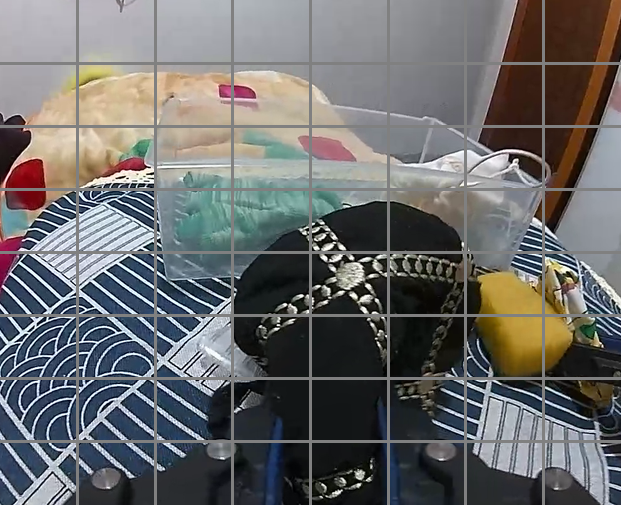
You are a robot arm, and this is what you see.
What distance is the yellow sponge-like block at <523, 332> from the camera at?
It's about 0.175 metres away.
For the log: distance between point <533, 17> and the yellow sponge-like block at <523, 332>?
~2.318 metres
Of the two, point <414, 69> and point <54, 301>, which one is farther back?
Point <414, 69> sits farther back.
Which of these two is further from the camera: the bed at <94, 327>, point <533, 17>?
It's point <533, 17>.
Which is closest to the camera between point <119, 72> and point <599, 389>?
Point <599, 389>, by the look of it.
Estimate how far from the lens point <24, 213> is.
Somewhere near 0.477 metres.
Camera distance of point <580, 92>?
1.498 metres.
